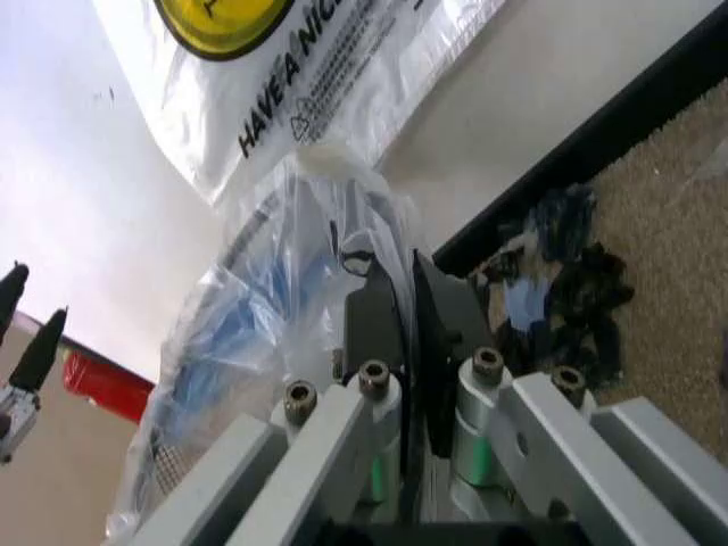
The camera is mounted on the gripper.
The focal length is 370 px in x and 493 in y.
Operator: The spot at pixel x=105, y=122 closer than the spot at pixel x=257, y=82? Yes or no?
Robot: No.
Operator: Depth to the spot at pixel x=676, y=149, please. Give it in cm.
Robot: Approx. 33.7 centimetres.
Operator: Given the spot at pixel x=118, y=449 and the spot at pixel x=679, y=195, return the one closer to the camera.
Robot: The spot at pixel x=679, y=195.
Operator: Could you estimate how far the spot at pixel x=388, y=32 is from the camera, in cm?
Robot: Approx. 30.2 centimetres.
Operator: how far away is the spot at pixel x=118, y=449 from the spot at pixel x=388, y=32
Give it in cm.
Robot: Approx. 212.1 centimetres.
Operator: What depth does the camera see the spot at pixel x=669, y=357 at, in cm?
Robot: Approx. 28.7 centimetres.
